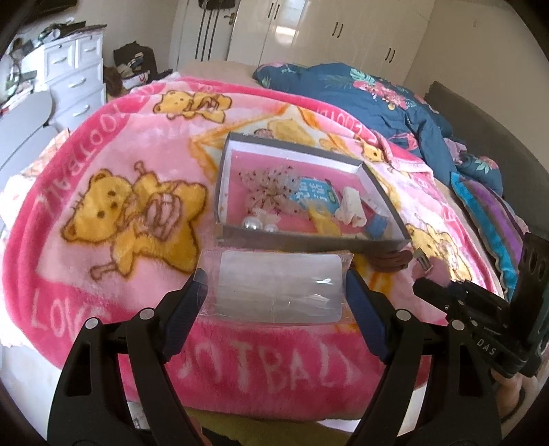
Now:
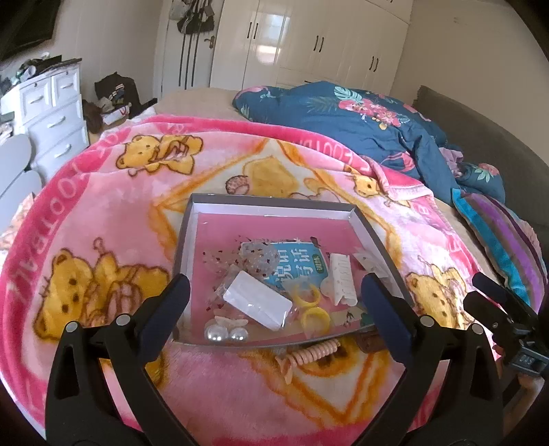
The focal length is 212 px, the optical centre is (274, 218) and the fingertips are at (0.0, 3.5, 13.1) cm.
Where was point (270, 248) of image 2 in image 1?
[294, 171]
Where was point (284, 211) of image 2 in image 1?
[304, 157]
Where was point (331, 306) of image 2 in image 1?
[343, 225]
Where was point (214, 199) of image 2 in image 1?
[247, 139]
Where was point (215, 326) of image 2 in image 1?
[253, 217]
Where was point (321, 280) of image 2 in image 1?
[334, 209]
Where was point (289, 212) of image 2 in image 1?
[307, 158]
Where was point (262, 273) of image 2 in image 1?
[288, 189]
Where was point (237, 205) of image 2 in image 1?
[265, 146]
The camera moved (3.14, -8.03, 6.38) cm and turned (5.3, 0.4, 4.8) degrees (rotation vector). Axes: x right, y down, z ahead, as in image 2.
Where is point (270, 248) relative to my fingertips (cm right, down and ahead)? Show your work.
Match in image 1: (294, 171)
Lens distortion: small
Corrected for the turn = (294, 171) rotated by (-5.3, -0.4, -4.8) degrees = (289, 190)
Disparity in y = 190 - 248 = -58 px
Pixels from centre = 190 - 218 = -28 px
Depth = (focal length · move down - pixels from centre · move ahead) / disparity = (212 · (-8.03) - (-28) · 6.38) / (-58) = (-1702.36 - (-178.64)) / (-58) = -1523.72 / (-58) = 26.3 cm
Right of the camera = (x - centre x) · depth / focal length = (270 - 274) · 26.3 / 212 = -0.5 cm
Down from the camera = (y - centre y) · depth / focal length = (248 - 218) · 26.3 / 212 = 3.7 cm
Offset = (right, down, depth) - fingertips = (-0.5, 3.7, 26.3) - (0.0, 3.5, 13.1) = (-0.5, 0.2, 13.2) cm
Would the fingertips close on that exact spot? no
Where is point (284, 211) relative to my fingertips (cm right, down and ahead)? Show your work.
Match in image 1: (304, 157)
Lens distortion: too large to triangulate
Depth by eye ≈ 36.9 cm
Right of the camera = (x - centre x) · depth / focal length = (284 - 274) · 36.9 / 212 = 1.7 cm
Down from the camera = (y - centre y) · depth / focal length = (211 - 218) · 36.9 / 212 = -1.2 cm
Offset = (right, down, depth) - fingertips = (1.7, -1.2, 36.9) - (0.0, 3.5, 13.1) = (1.7, -4.7, 23.8) cm
Would the fingertips close on that exact spot? no
